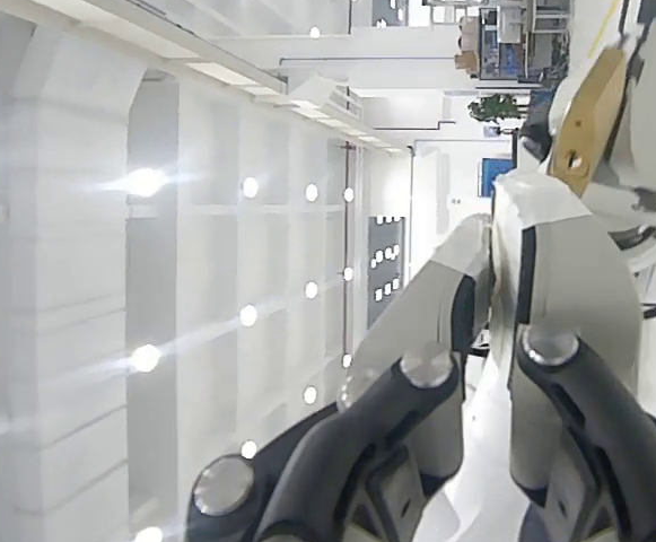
Estimate the camera's range to pixel column 363, row 506.
=> ~0.077 m.
Estimate the camera's range to pixel column 545, row 206.
=> ~0.099 m.
Estimate the camera's range to pixel column 539, row 211.
=> ~0.097 m.
Estimate the camera's range to pixel column 532, row 465.
=> ~0.092 m.
Estimate the camera's range to pixel column 637, row 463.
=> ~0.064 m.
Estimate the camera's range to pixel column 399, row 235.
=> ~6.389 m.
Tell me if pixel column 524, row 235 is beyond 0.05 m from the camera.
=> Yes.
